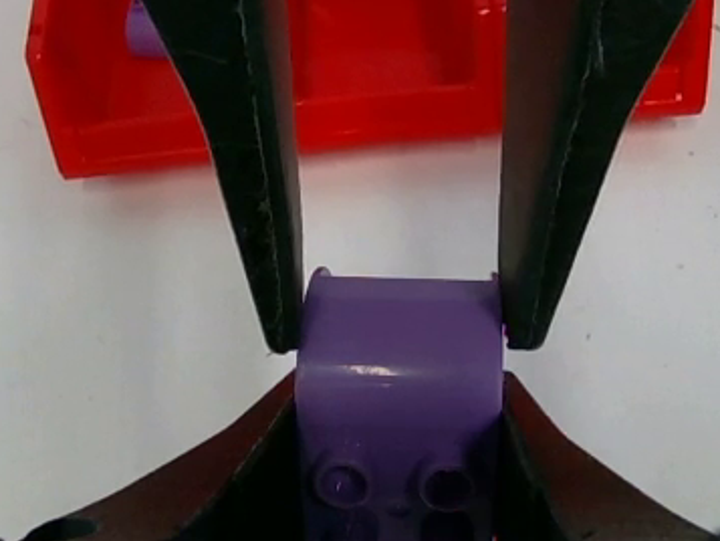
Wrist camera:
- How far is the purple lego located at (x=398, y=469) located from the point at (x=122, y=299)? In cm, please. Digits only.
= 34
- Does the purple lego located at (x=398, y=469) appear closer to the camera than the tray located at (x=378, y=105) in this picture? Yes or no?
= yes
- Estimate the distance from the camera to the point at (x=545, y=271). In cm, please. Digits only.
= 11
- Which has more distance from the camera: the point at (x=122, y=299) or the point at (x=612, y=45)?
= point at (x=122, y=299)
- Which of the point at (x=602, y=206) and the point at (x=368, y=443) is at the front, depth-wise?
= point at (x=368, y=443)
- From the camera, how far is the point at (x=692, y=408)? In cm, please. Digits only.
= 38
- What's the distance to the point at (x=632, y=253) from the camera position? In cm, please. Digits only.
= 43
